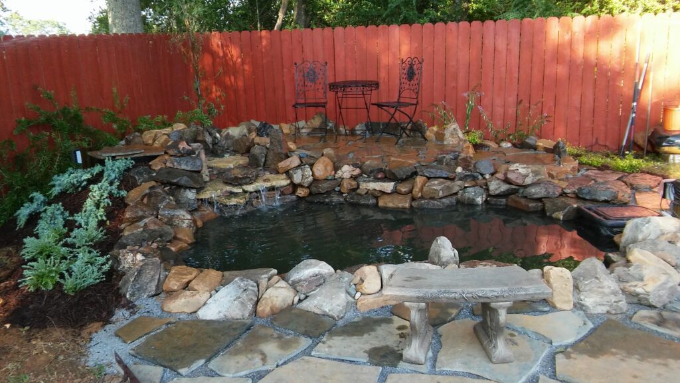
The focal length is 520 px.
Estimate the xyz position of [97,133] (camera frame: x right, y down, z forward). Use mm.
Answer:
(-2596, -625, 5531)

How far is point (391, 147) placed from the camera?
6.30 meters

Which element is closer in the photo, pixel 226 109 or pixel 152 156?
pixel 152 156

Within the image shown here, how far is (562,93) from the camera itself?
21.3 ft

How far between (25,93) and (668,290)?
224 inches

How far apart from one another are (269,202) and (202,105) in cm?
250

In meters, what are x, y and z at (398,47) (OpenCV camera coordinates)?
(0.77, -1.92, 6.89)

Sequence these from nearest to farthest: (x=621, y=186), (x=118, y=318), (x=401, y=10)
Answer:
(x=118, y=318)
(x=621, y=186)
(x=401, y=10)

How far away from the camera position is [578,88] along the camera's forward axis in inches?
253

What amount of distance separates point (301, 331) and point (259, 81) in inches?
212

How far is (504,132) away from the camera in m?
6.70

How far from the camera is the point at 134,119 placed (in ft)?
21.6

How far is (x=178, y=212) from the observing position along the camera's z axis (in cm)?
477

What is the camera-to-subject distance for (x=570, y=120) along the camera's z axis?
21.4ft

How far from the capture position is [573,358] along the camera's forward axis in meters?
2.29

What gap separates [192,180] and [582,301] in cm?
379

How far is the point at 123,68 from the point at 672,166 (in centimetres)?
637

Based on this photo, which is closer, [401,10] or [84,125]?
[84,125]

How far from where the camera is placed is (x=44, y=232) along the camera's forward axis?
3.59m

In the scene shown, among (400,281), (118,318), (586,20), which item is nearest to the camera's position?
(400,281)

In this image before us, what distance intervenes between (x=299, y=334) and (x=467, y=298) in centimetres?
92

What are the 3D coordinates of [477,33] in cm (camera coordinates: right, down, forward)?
(174, -201, 658)
